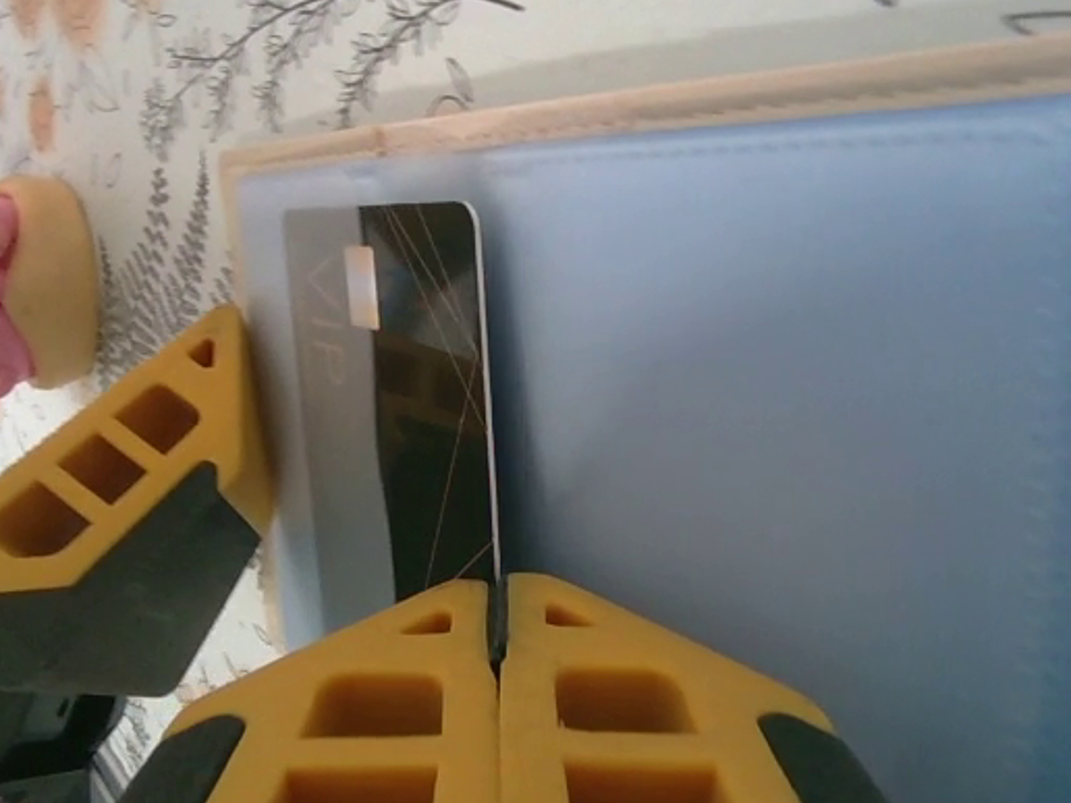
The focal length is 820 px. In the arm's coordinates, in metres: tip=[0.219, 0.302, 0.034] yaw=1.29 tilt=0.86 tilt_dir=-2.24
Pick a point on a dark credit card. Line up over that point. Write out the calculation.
Dark credit card: at (420, 389)
Spot straight below the gripper: (579, 582)
Offset right in the picture ≈ -0.023 m
Offset up in the picture ≈ 0.022 m
Picture right, in the arm's axes = (cos(yaw), sin(yaw)) = (cos(1.29), sin(1.29)) = (0.277, 0.961)
Picture up, in the arm's axes = (-sin(yaw), cos(yaw)) = (-0.961, 0.277)
Move = offset right × picture right + offset up × picture up = -0.023 × (0.277, 0.961) + 0.022 × (-0.961, 0.277) = (-0.028, -0.016) m
Goal = tip + move = (0.219, 0.302) + (-0.028, -0.016) = (0.191, 0.286) m
Distance to move = √((-0.028)² + (-0.016)²) = 0.032 m
Lined up to begin with (within 0.02 m)? 0.032 ≥ 0.02, so no
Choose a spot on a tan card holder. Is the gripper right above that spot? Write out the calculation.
Tan card holder: at (700, 98)
Spot straight below the gripper: (579, 582)
Offset right in the picture ≈ 0.011 m
Offset up in the picture ≈ 0.058 m
Picture right, in the arm's axes = (cos(yaw), sin(yaw)) = (cos(1.29), sin(1.29)) = (0.277, 0.961)
Picture up, in the arm's axes = (-sin(yaw), cos(yaw)) = (-0.961, 0.277)
Move = offset right × picture right + offset up × picture up = 0.011 × (0.277, 0.961) + 0.058 × (-0.961, 0.277) = (-0.053, 0.027) m
Goal = tip + move = (0.219, 0.302) + (-0.053, 0.027) = (0.166, 0.329) m
Distance to move = √((-0.053)² + 0.027²) = 0.059 m
Lined up (within 0.02 m)? 0.059 ≥ 0.02, so no
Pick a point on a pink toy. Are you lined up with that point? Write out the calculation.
Pink toy: at (5, 285)
Spot straight below the gripper: (579, 582)
Offset right in the picture ≈ -0.181 m
Offset up in the picture ≈ 0.026 m
Picture right, in the arm's axes = (cos(yaw), sin(yaw)) = (cos(1.29), sin(1.29)) = (0.277, 0.961)
Picture up, in the arm's axes = (-sin(yaw), cos(yaw)) = (-0.961, 0.277)
Move = offset right × picture right + offset up × picture up = -0.181 × (0.277, 0.961) + 0.026 × (-0.961, 0.277) = (-0.075, -0.167) m
Goal = tip + move = (0.219, 0.302) + (-0.075, -0.167) = (0.144, 0.135) m
Distance to move = √((-0.075)² + (-0.167)²) = 0.183 m
Lined up (within 0.02 m)? 0.183 ≥ 0.02, so no
